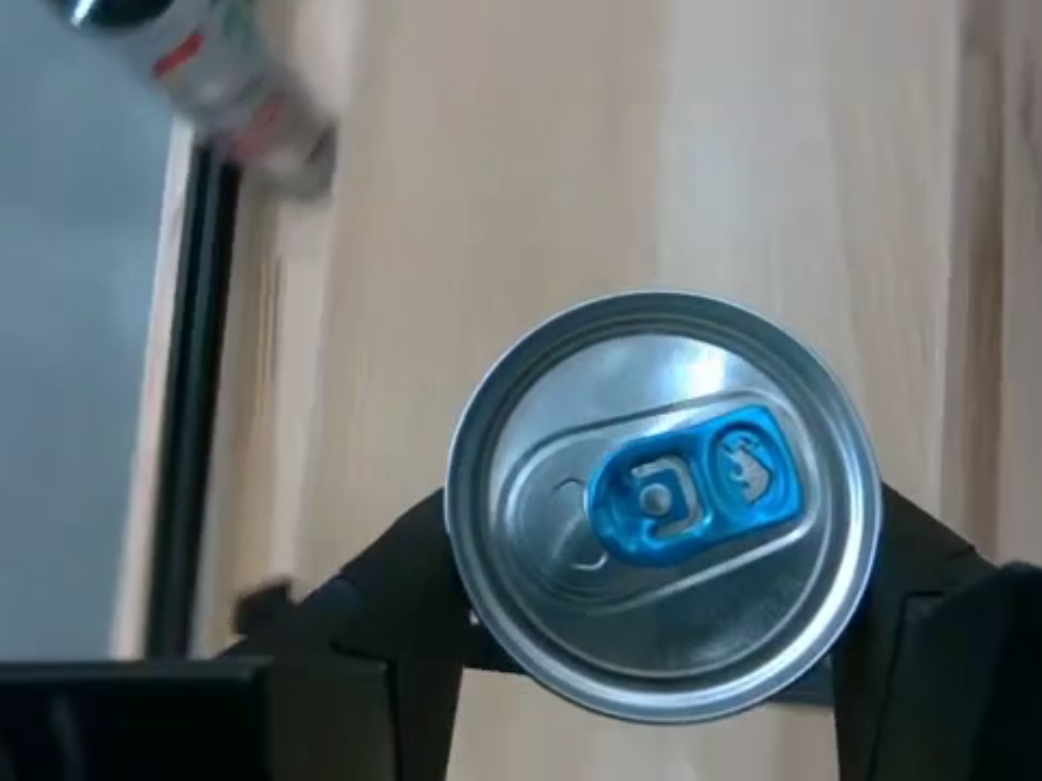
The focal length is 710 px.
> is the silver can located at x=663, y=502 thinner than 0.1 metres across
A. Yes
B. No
A
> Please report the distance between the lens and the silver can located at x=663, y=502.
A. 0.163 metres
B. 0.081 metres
B
